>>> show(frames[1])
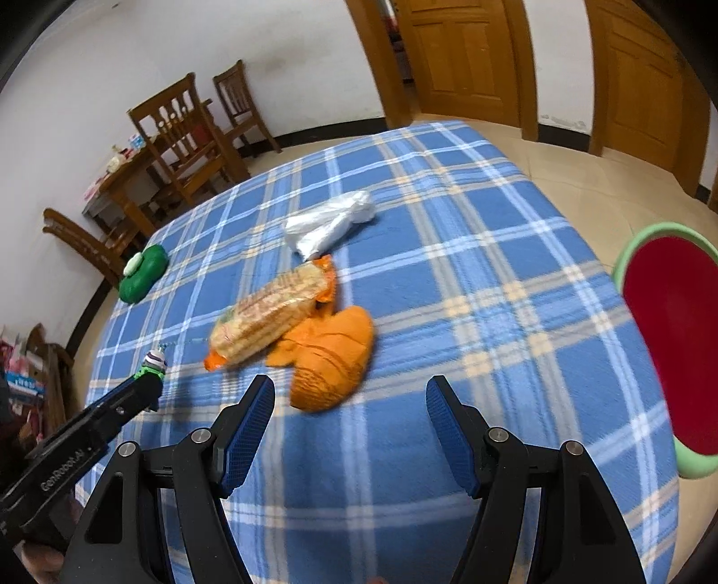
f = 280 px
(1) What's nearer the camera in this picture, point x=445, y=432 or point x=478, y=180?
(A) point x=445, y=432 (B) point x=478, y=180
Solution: (A) point x=445, y=432
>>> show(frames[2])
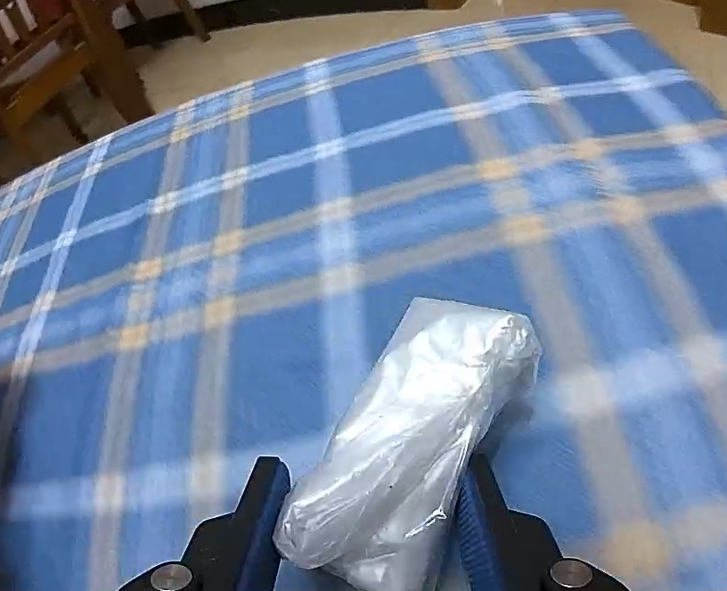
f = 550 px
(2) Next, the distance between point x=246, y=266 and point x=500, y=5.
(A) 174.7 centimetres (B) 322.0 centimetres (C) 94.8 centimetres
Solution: (A) 174.7 centimetres
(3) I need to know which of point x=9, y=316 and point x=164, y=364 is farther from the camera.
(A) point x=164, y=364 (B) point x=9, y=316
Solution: (B) point x=9, y=316
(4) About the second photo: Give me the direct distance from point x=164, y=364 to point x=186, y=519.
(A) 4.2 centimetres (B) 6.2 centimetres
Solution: (B) 6.2 centimetres
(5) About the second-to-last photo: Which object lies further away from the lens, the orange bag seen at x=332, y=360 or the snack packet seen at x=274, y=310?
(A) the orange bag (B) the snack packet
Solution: (B) the snack packet
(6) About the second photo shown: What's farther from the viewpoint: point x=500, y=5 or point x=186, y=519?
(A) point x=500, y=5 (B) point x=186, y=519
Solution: (A) point x=500, y=5
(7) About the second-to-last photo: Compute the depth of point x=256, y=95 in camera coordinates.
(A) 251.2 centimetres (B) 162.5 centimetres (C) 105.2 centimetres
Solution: (B) 162.5 centimetres
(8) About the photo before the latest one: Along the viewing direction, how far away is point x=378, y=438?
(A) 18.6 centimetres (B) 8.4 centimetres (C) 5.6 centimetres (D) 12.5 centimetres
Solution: (D) 12.5 centimetres
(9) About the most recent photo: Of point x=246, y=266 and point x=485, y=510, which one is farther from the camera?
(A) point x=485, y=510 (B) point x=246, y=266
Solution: (B) point x=246, y=266
